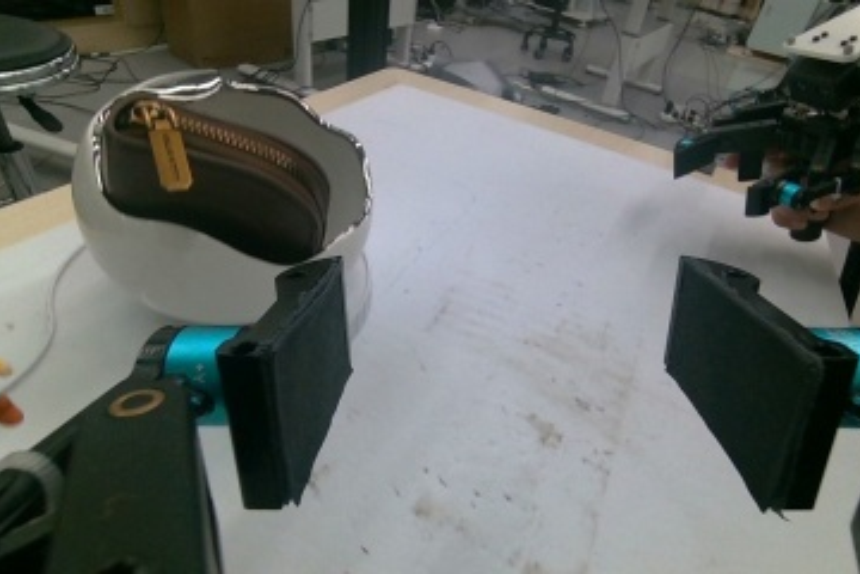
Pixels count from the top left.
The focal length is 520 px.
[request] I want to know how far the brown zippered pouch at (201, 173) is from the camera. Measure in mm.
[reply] 190
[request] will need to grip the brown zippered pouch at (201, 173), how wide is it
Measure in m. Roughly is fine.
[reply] 0.04
